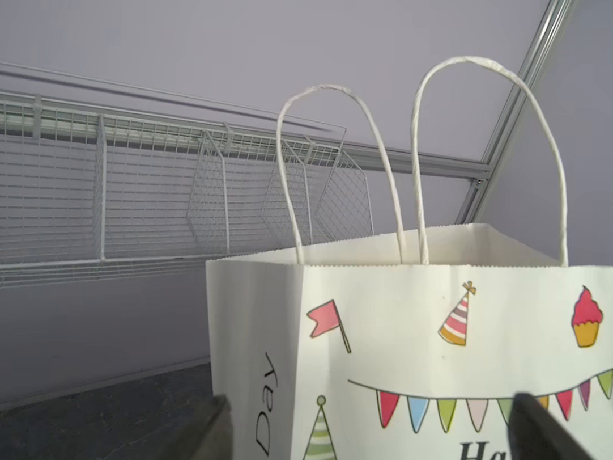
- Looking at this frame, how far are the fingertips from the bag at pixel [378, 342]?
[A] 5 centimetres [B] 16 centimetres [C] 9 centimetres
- [A] 5 centimetres
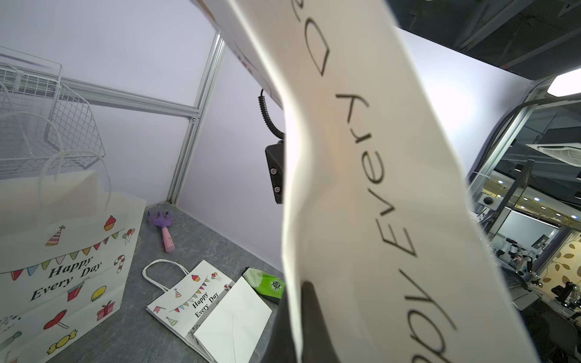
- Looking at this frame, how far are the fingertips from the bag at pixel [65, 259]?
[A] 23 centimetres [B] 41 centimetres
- [B] 41 centimetres
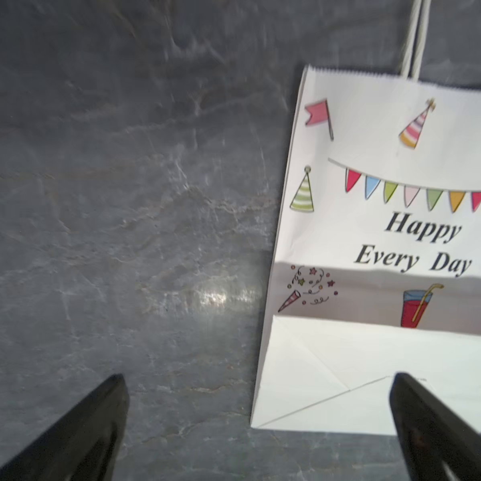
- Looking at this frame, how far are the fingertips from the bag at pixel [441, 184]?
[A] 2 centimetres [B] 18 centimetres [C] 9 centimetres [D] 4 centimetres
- [B] 18 centimetres
